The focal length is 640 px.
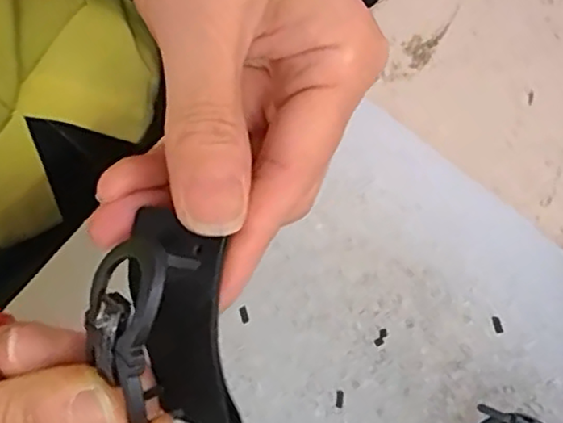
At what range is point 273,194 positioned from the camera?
157 mm

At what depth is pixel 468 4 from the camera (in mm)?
256

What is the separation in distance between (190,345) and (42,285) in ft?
0.315

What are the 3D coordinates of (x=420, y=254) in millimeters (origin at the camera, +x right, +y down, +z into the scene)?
(48, 15, 219)

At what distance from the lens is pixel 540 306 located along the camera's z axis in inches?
8.34

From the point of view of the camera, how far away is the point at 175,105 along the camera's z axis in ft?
0.502

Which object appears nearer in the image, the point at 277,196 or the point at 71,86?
the point at 277,196

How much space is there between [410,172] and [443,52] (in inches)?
2.43

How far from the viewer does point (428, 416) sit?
210 millimetres

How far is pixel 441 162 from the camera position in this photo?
0.224 meters

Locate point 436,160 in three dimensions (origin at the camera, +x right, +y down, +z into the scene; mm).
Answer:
(56, -19, 225)

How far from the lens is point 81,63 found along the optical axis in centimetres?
31.7

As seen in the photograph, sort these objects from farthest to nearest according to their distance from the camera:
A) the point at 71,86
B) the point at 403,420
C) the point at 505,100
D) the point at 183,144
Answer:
the point at 71,86, the point at 505,100, the point at 403,420, the point at 183,144

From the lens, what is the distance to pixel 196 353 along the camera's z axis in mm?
157

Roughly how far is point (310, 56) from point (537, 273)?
114 millimetres

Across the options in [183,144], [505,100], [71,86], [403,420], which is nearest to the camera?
[183,144]

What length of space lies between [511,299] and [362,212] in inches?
2.27

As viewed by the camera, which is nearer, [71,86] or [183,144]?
[183,144]

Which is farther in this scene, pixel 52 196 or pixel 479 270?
pixel 52 196

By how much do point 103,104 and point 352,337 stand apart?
0.622 ft

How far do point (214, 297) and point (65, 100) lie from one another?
0.203 m

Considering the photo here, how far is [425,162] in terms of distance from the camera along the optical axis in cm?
22.5

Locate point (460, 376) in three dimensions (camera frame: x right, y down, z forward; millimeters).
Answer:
(59, 54, 211)
